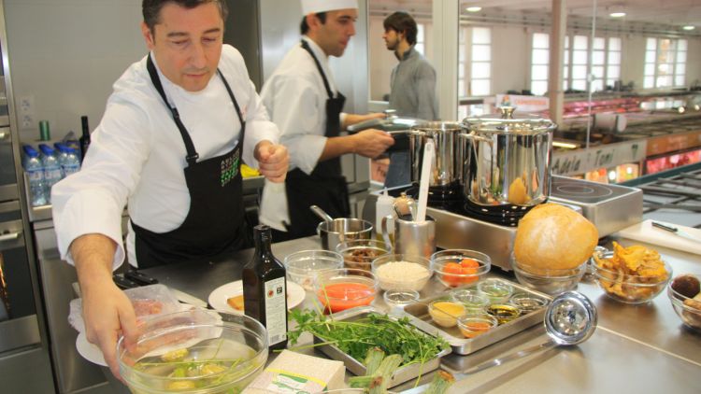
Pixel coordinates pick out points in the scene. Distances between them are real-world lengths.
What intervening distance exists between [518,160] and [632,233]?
536mm

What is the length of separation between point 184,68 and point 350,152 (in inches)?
41.1

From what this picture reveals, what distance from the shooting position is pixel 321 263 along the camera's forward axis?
1.53 m

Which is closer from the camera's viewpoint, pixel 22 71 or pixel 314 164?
pixel 314 164

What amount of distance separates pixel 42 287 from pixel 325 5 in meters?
1.96

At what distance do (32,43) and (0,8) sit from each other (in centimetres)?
44

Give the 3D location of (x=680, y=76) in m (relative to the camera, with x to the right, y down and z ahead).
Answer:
(1.36, -0.50, 2.27)

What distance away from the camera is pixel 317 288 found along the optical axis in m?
1.34

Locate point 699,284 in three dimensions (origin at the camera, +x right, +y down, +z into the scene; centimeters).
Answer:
(75, 19, 119)

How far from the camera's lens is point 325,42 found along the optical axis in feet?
8.27

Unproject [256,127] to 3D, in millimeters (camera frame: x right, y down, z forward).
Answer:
(-337, -250, 1983)

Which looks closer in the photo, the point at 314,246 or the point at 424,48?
the point at 314,246

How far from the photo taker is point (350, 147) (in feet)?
8.14

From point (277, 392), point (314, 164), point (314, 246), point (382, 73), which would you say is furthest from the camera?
point (382, 73)

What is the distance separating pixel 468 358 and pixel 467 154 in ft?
2.29

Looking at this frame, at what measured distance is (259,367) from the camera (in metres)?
0.86

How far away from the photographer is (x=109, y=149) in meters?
1.43

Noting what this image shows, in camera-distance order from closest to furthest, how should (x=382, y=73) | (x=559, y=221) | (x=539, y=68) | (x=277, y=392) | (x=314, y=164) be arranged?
(x=277, y=392)
(x=559, y=221)
(x=314, y=164)
(x=539, y=68)
(x=382, y=73)

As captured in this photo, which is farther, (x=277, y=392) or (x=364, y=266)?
(x=364, y=266)

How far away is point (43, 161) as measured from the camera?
2.74 metres

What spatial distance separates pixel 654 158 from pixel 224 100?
1898 mm

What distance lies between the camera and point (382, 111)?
3.81 m

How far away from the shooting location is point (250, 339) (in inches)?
37.8
